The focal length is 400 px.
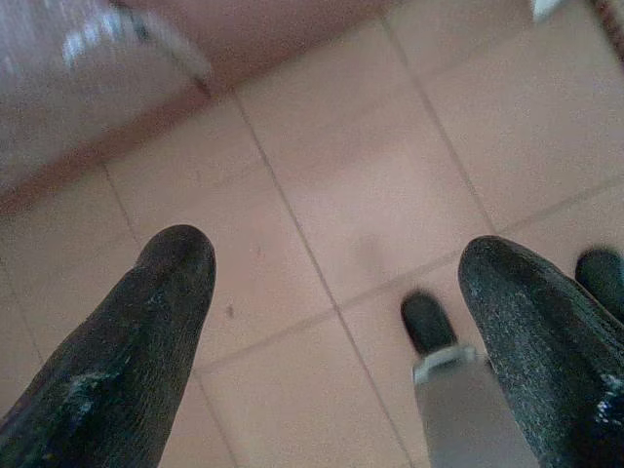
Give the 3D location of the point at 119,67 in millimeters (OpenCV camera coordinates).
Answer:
(-249, -211, 497)

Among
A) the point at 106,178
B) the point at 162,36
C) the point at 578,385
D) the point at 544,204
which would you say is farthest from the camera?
the point at 106,178

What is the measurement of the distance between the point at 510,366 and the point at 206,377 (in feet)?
2.409

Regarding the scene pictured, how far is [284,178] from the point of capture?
71.7cm

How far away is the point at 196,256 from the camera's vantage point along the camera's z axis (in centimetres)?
9.0

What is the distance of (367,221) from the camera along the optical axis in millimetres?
691

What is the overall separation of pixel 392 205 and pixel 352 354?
0.271 meters

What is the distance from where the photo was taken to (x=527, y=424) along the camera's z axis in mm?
74

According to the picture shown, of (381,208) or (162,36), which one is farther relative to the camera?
(381,208)

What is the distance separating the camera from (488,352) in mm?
89

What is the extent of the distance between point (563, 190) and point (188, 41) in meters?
0.613

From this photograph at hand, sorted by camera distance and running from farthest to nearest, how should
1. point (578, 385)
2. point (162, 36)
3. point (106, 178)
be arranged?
point (106, 178) → point (162, 36) → point (578, 385)

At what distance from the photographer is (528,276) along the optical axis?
0.076 m

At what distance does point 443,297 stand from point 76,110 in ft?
2.065

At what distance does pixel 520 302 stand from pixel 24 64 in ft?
1.798

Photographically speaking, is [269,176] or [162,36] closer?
[162,36]

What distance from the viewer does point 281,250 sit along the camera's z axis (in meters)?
0.714

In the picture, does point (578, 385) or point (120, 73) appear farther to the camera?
point (120, 73)

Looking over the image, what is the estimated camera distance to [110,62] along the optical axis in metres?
0.483

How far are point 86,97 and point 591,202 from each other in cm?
77.7

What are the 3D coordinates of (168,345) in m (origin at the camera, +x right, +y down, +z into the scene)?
(-0.027, 0.021, 0.071)

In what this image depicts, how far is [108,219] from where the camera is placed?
79.3cm

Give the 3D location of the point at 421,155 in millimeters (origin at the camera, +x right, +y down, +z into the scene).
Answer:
(185, -134, 677)
